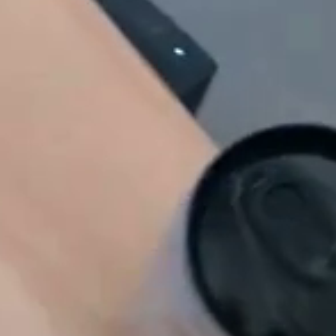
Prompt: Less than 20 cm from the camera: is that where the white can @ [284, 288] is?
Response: Yes.

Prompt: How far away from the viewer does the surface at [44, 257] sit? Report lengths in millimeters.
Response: 306 mm.

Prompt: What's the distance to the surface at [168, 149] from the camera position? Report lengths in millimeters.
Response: 333 mm.

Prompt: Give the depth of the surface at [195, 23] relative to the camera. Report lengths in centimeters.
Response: 149.6 cm.

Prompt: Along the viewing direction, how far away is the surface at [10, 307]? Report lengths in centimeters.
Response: 29.6 cm.

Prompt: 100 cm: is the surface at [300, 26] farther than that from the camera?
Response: Yes.

